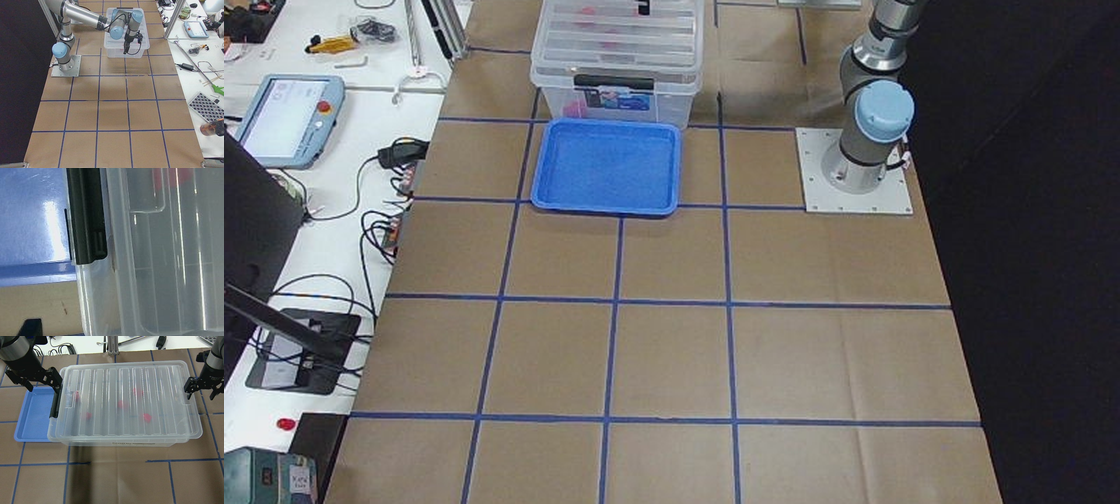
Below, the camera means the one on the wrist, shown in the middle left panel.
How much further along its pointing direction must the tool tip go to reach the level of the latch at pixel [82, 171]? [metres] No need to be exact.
~0.15 metres
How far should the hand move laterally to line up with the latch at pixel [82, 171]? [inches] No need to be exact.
Left: 2 inches
